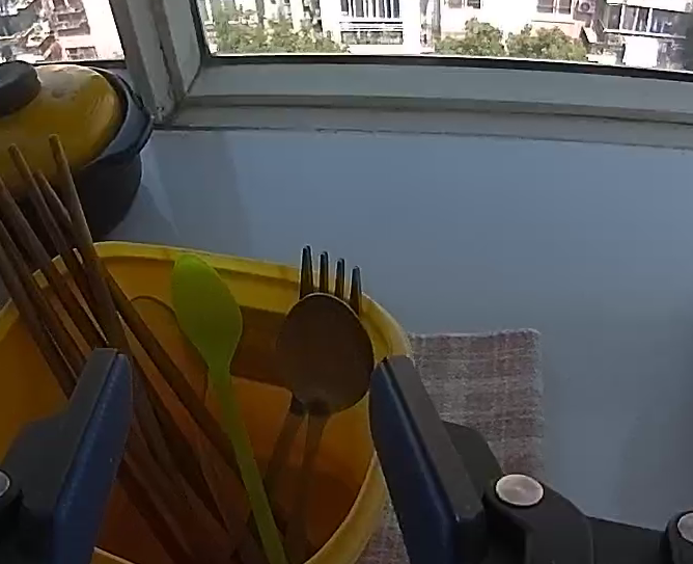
How far are the green spoon located at (213, 318) and the bronze spoon located at (327, 354) from each other, in centimetres? Roughly is fine. Answer: Roughly 4 centimeters in a straight line.
How far are the fork located at (307, 275) and point (524, 301) from each other, in centimetres? Roughly is fine. Answer: Roughly 21 centimeters in a straight line.
How far are point (277, 314) and point (609, 11) from each other, in centimetres? Roughly is fine. Answer: Roughly 40 centimeters in a straight line.
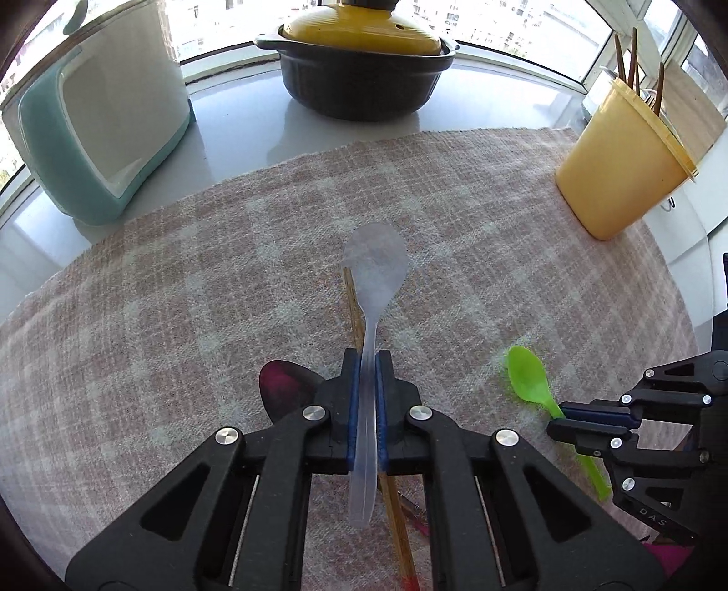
How far are point (221, 338) and the black pot located at (359, 82) from each other, in centimetres? Roughly is fine. Answer: Roughly 20 centimeters in a straight line.
How far are point (531, 128) and the checked cloth located at (181, 295) from each other, in centimetres? Roughly is fine. Answer: Roughly 42 centimeters in a straight line.
How far are point (314, 484) and point (324, 57) from each other, in centimetres? Roughly is fine. Answer: Roughly 26 centimeters in a straight line.
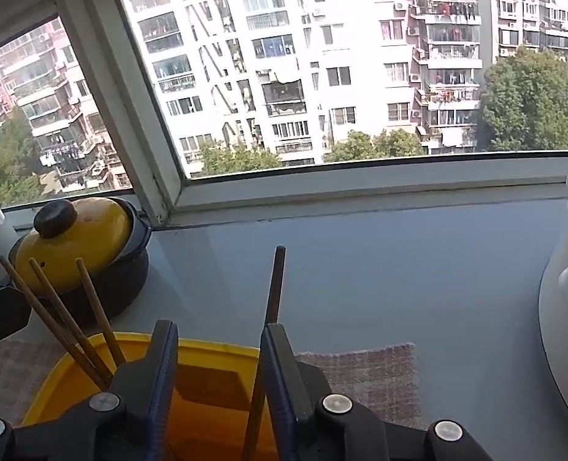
How far are the yellow tub located at (64, 383) and the counter located at (426, 273) from each other, in centimetres? Roughly is fine. Answer: Roughly 34 centimeters in a straight line.
How far are point (244, 207) and point (291, 433) from each other, in centimetres? Roughly is fine. Answer: Roughly 43 centimeters in a straight line.
How far are point (408, 453) and point (391, 270) from each other, in centimetres? Roughly is fine. Answer: Roughly 32 centimeters in a straight line.
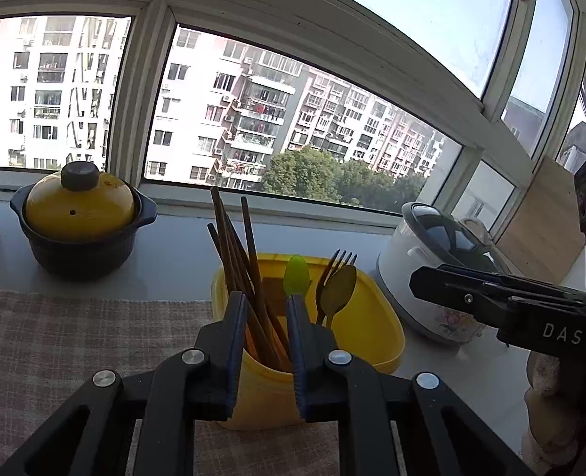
How far are the yellow plastic container located at (363, 336) and the yellow-lidded dark casserole located at (80, 223) from each other, in centimetres? Roughly is fine. Answer: Roughly 30 centimeters in a straight line.
How far are the flowered rice cooker located at (406, 254) and the bronze spoon located at (339, 289) from each other, in centimetres? Roughly is fine. Answer: Roughly 22 centimeters in a straight line.
How far are the fork located at (337, 263) and the green spoon located at (295, 275) from each other, in centimetres? Roughly is fine. Answer: Roughly 4 centimeters in a straight line.
